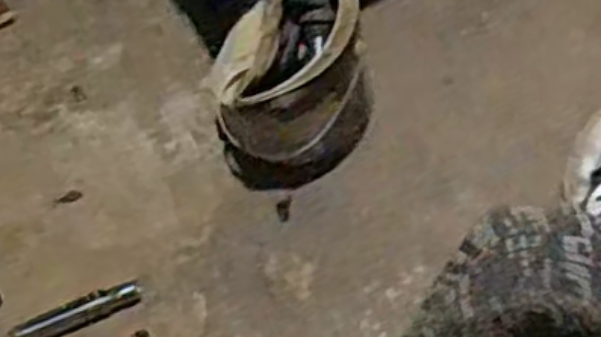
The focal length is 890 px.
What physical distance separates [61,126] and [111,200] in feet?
0.351

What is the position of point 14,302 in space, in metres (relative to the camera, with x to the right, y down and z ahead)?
(-0.283, 0.134, 0.870)

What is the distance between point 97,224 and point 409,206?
31.5 cm

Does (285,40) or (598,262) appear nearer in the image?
(598,262)

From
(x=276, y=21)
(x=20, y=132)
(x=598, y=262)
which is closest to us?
(x=598, y=262)

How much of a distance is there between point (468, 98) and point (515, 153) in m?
0.074

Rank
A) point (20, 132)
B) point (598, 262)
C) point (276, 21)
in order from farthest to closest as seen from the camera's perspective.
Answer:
point (20, 132) → point (276, 21) → point (598, 262)

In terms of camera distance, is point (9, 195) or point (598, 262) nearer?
point (598, 262)

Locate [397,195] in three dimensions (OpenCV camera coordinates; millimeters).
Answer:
(93, 27, 854)

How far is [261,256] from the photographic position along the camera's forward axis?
2.778 feet

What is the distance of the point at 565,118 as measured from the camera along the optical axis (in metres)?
0.871

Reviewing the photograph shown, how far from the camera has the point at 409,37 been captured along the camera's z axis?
2.975 ft

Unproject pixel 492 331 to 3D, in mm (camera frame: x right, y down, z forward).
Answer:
(41, 35, 188)

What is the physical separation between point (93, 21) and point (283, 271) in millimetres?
363

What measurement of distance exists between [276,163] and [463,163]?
182mm

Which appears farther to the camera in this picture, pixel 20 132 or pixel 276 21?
pixel 20 132

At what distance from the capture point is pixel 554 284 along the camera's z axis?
0.609ft

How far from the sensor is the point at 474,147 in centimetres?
86.4

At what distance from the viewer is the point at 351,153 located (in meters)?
0.879

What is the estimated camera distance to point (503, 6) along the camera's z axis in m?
0.935

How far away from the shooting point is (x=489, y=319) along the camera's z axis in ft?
0.615

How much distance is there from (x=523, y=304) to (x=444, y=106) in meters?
0.712

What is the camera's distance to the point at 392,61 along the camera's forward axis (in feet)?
2.955
